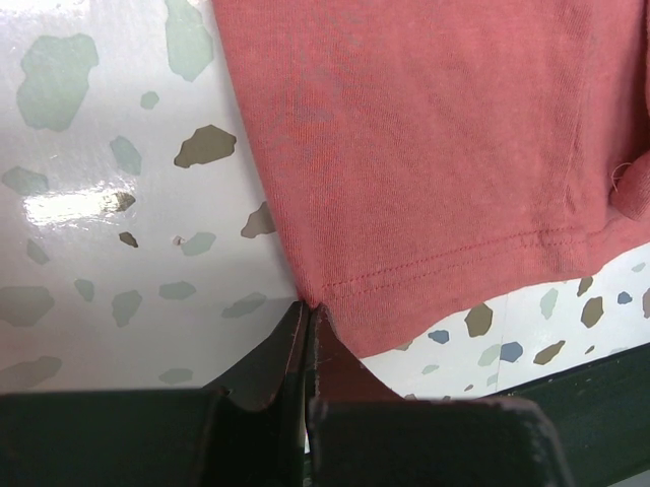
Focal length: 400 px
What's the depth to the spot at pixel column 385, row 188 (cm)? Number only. 13.8
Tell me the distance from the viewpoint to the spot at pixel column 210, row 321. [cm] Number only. 14.2
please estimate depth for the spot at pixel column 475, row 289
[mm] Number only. 167
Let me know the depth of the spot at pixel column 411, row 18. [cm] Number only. 12.0
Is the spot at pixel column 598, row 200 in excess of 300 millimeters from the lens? no
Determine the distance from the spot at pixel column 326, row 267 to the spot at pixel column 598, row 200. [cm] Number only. 12.0
